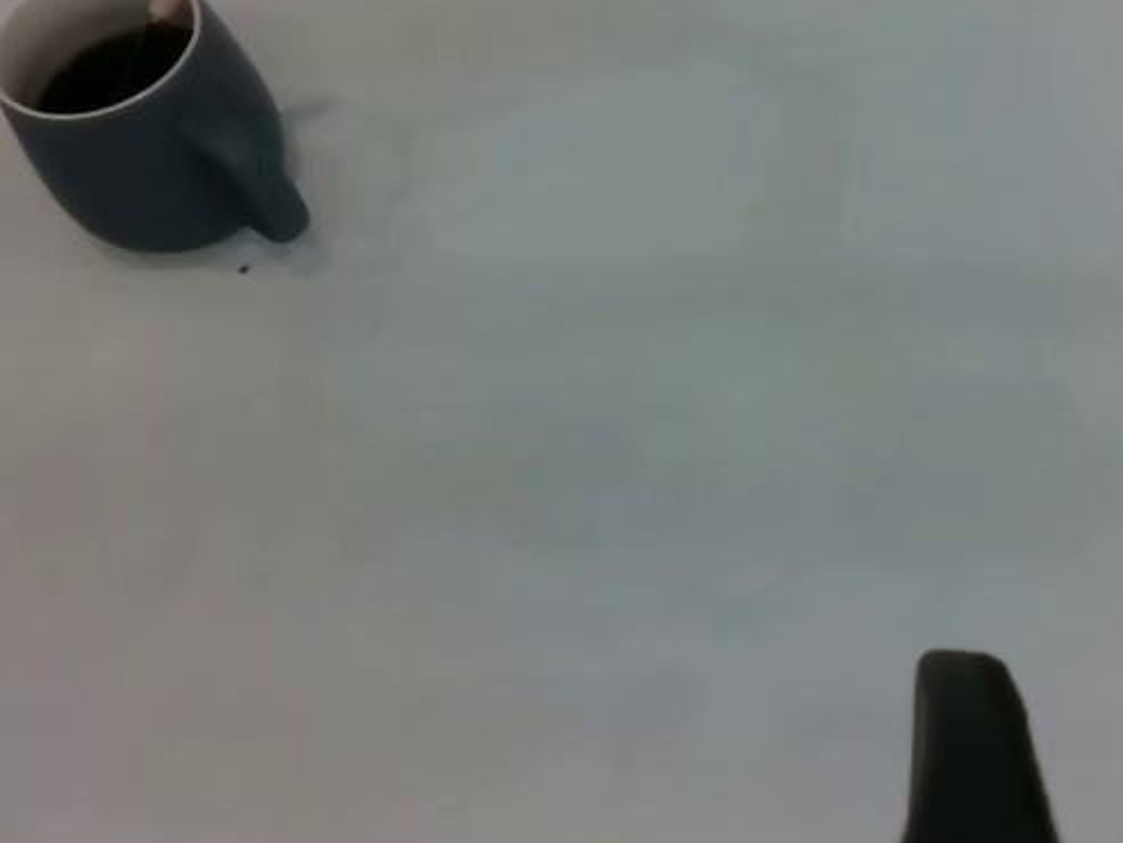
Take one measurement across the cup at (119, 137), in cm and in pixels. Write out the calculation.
Real size ≈ 8.1 cm
Endpoints: (42, 179), (253, 67)
Size in pixels = √((253 - 42)² + (179 - 67)²) = 239 px
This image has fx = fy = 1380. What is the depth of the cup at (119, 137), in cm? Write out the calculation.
Depth = focal length × real size / size in pixels = 1380 × 8.1 / 239 = 46.8 cm
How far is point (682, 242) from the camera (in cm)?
51.4
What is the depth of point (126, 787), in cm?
42.4
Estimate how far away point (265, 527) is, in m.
0.463
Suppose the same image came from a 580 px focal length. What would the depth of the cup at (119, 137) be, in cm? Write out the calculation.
Depth = focal length × real size / size in pixels = 580 × 8.1 / 239 = 19.7 cm
